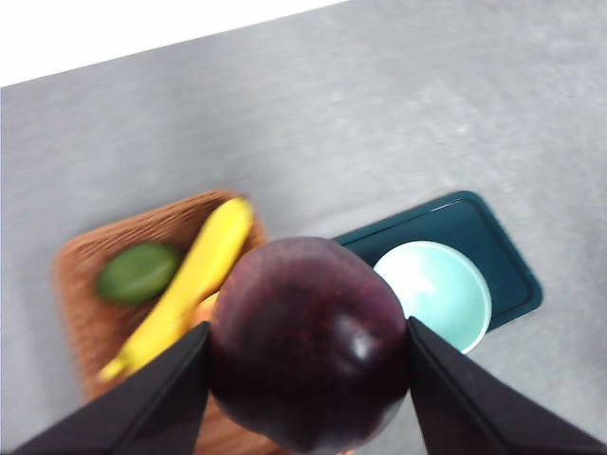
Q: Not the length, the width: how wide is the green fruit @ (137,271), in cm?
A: 5.7 centimetres.
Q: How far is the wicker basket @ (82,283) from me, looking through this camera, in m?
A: 0.415 metres.
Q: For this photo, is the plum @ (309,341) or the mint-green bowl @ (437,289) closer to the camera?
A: The plum.
